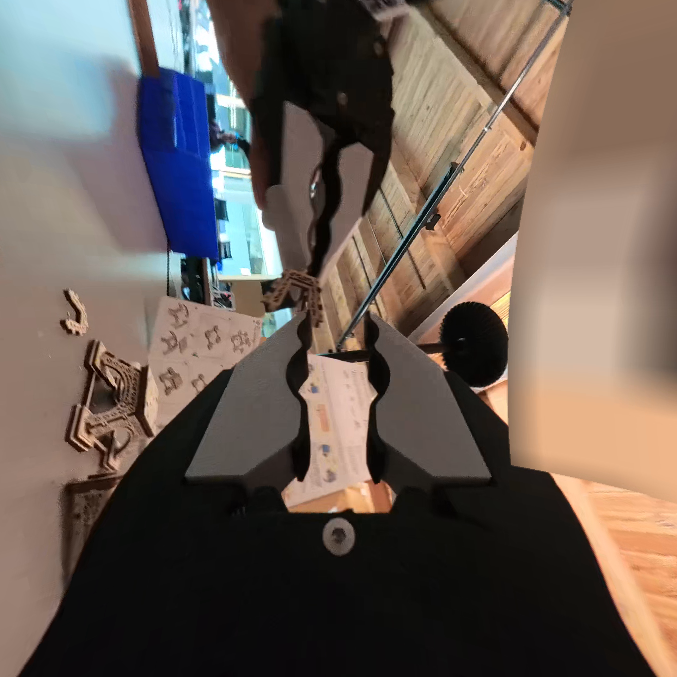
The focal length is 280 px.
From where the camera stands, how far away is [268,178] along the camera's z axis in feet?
0.502

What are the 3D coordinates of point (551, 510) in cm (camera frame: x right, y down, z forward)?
(4.3, 3.5, 5.7)

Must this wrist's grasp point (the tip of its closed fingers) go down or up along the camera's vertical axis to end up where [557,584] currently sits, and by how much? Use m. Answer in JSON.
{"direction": "down", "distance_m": 0.055}

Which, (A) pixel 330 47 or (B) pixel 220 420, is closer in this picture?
(B) pixel 220 420

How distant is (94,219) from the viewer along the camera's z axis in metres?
0.258

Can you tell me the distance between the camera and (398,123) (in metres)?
4.143

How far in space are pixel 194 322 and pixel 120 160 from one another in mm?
217

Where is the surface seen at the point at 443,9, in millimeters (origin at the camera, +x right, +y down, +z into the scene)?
(1183, -3713, 3204)

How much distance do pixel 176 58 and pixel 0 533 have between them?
1.348 meters

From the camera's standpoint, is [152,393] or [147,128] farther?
[147,128]

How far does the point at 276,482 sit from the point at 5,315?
0.572 ft

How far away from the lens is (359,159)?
0.574 feet

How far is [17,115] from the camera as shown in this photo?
0.535 feet

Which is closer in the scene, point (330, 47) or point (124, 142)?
point (330, 47)

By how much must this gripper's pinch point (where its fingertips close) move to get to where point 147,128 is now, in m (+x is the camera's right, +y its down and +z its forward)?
(-0.313, -0.329, 0.312)

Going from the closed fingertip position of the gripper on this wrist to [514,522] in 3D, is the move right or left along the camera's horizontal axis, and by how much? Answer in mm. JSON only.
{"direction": "right", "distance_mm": 34}

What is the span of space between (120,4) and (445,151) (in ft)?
12.549

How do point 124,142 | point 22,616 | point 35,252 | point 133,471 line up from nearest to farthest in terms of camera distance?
point 133,471
point 22,616
point 35,252
point 124,142

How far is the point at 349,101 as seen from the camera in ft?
0.528

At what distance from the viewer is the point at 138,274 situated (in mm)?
384

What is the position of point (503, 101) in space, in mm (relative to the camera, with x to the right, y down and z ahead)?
(1326, -1908, 2286)

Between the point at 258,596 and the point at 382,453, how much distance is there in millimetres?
38

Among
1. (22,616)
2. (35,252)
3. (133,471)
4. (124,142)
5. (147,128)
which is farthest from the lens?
(147,128)

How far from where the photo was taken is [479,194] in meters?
3.032

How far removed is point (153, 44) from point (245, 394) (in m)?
0.762

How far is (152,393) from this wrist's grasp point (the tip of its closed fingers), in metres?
0.204

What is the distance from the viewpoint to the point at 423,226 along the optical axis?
3592 mm
